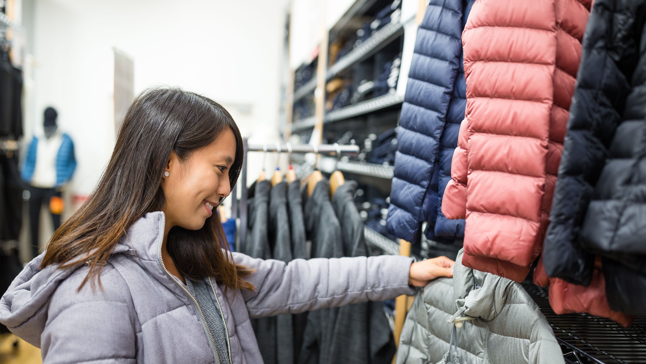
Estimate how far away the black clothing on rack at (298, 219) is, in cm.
149.0
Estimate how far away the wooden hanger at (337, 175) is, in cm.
166.0
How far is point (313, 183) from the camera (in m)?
1.729
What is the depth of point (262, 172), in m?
1.655
